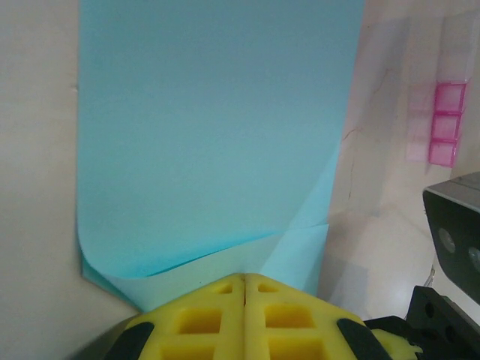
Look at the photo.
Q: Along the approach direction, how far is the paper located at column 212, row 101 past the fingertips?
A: 0.8 cm
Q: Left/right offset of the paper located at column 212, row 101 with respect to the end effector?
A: left: 0.9 cm
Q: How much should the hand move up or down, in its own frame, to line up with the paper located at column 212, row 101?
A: up: 5.7 cm
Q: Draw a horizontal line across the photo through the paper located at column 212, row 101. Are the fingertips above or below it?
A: below
